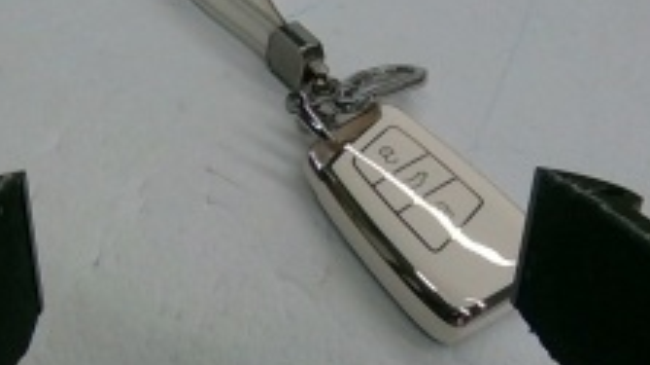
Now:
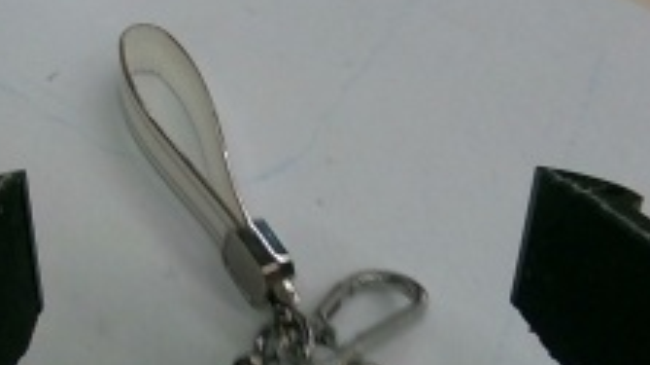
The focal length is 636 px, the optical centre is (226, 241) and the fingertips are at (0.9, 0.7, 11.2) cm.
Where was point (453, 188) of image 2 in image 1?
[443, 20]
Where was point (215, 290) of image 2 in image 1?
[261, 82]
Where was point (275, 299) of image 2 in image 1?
[311, 73]
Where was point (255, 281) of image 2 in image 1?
[294, 62]
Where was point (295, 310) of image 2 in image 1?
[329, 79]
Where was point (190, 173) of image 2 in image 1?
out of view
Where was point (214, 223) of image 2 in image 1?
[257, 36]
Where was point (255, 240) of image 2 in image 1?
[292, 33]
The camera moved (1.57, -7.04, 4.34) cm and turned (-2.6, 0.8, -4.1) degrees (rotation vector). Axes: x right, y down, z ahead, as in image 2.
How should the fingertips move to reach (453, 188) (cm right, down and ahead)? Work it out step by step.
Match in image 1: (443, 20)
Lens distortion: small
Corrected for the turn = (443, 20) rotated by (2.6, -0.8, 4.1) degrees = (453, 4)
Disparity in y = 4 - 188 = -184 px
Pixels from centre = 4 - 241 = -237 px
Depth = (focal length · move down - pixels from centre · move ahead) / disparity = (636 · (-7.04) - (-237) · 4.34) / (-184) = (-4477.44 - (-1028.58)) / (-184) = -3448.86 / (-184) = 18.7 cm
Right of the camera = (x - centre x) · depth / focal length = (453 - 226) · 18.7 / 636 = 6.7 cm
Down from the camera = (y - centre y) · depth / focal length = (188 - 241) · 18.7 / 636 = -1.6 cm
Offset = (right, down, depth) - fingertips = (6.7, -1.6, 18.7) - (0.9, 0.7, 11.2) = (5.8, -2.3, 7.5) cm
Is that point where the fingertips would close? no
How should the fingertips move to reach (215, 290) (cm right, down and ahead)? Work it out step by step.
Match in image 1: (261, 82)
Lens distortion: small
Corrected for the turn = (261, 82) rotated by (2.6, -0.8, 4.1) degrees = (265, 54)
Disparity in y = 54 - 290 = -236 px
Pixels from centre = 54 - 241 = -187 px
Depth = (focal length · move down - pixels from centre · move ahead) / disparity = (636 · (-7.04) - (-187) · 4.34) / (-236) = (-4477.44 - (-811.58)) / (-236) = -3665.86 / (-236) = 15.5 cm
Right of the camera = (x - centre x) · depth / focal length = (215 - 226) · 15.5 / 636 = -0.3 cm
Down from the camera = (y - centre y) · depth / focal length = (290 - 241) · 15.5 / 636 = 1.2 cm
Offset = (right, down, depth) - fingertips = (-0.3, 1.2, 15.5) - (0.9, 0.7, 11.2) = (-1.2, 0.5, 4.3) cm
Is that point where the fingertips would close? no
